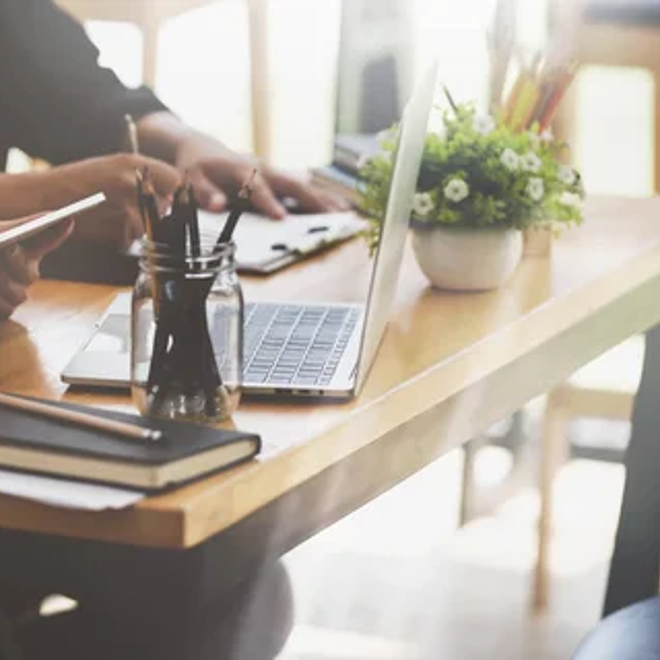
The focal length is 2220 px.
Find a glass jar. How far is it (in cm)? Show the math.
Position in the image: (186, 333)
Edge pixels: (182, 248), (188, 419)
Size in the image = √((188 - 182)² + (419 - 248)²) = 171 px
Real size ≈ 9.7 cm
Distance from the camera = focal length · real size / size in the image = 2220 · 9.7 / 171 = 125.9 cm
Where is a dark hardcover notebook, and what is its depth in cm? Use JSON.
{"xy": [73, 444], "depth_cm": 115.0}
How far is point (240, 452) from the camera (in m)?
1.18
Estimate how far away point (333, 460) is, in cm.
123.7
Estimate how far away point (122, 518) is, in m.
1.12
